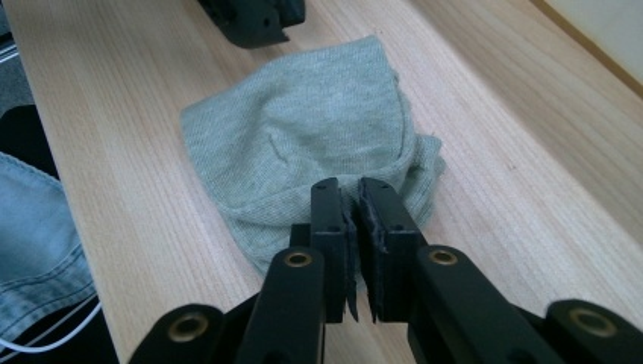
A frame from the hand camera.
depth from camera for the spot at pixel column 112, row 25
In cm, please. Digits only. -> 16.6
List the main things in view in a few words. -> Folded grey-green fabric, black gripper, wooden table, denim, white cable
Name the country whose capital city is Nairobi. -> Kenya
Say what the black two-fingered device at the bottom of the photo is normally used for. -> It is used for gripping and picking up objects.
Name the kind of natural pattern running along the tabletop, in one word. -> Woodgrain
